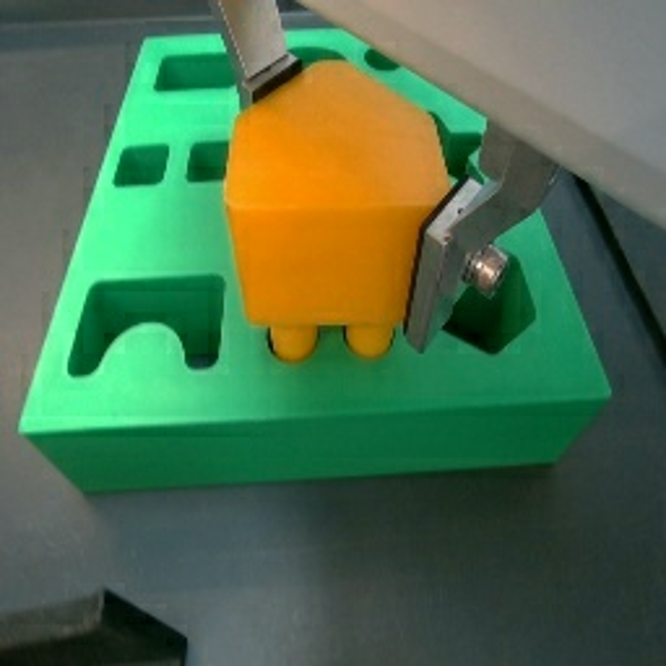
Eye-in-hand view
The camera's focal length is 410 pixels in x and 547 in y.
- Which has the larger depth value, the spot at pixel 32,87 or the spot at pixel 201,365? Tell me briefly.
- That's the spot at pixel 32,87.
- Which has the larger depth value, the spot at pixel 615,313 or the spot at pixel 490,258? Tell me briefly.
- That's the spot at pixel 615,313.
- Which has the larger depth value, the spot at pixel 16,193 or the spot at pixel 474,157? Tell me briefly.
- That's the spot at pixel 16,193.
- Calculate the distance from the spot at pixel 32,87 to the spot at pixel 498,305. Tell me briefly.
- I get 15.8 inches.
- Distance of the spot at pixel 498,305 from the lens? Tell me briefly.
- Roughly 8.3 inches.
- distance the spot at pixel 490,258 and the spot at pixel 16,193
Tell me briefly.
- Best guess: 12.9 inches.
